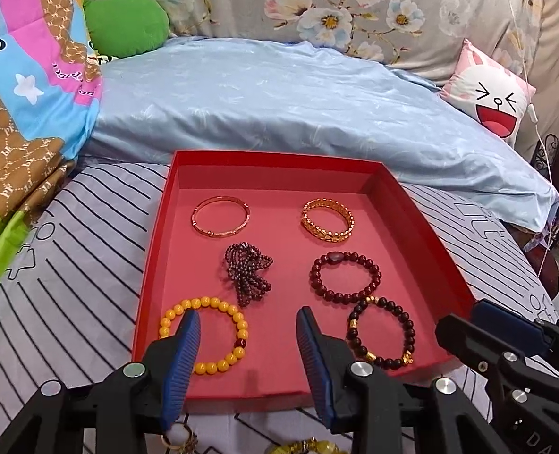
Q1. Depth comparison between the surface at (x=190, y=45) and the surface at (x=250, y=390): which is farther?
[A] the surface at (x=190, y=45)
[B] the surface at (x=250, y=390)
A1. A

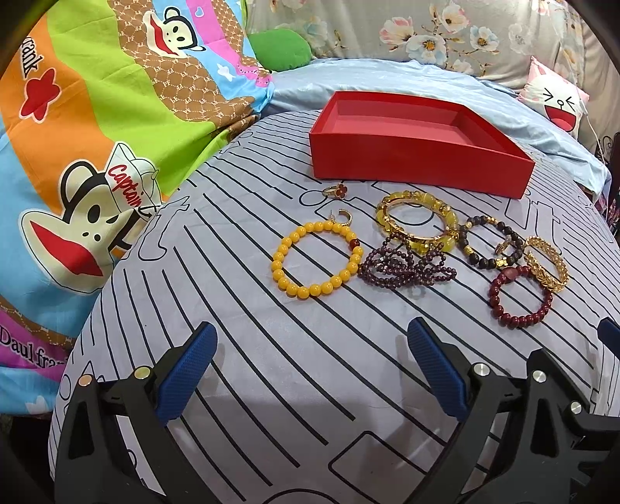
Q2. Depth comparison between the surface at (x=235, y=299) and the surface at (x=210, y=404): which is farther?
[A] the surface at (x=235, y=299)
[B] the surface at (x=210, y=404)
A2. A

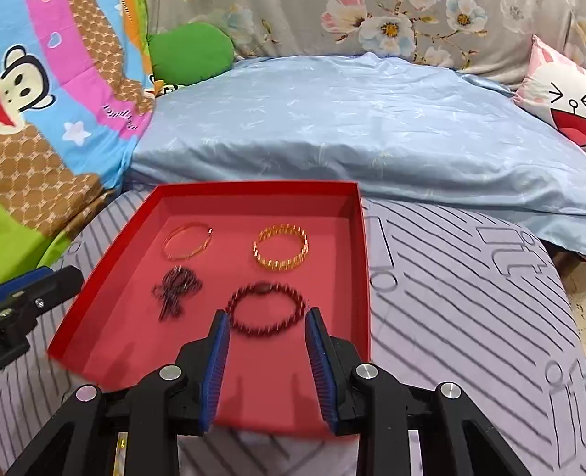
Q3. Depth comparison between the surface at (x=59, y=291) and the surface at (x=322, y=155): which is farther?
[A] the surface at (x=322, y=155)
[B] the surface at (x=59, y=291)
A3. A

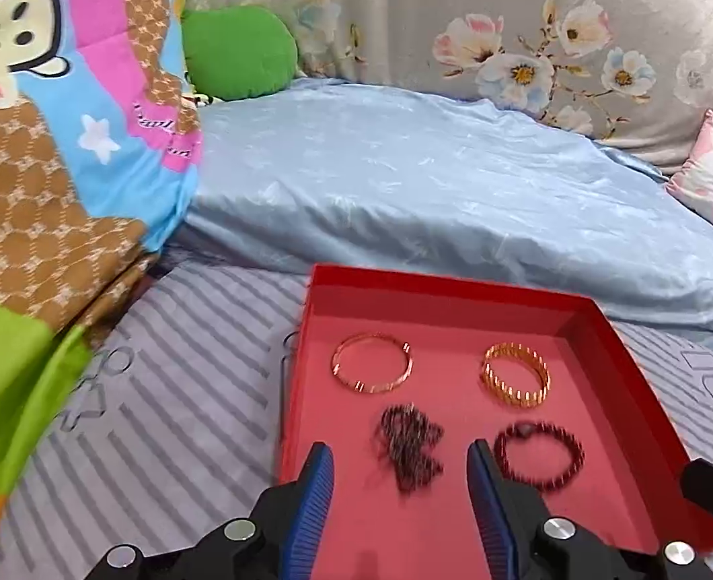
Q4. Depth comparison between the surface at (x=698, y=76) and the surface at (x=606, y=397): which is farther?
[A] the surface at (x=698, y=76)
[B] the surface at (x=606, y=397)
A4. A

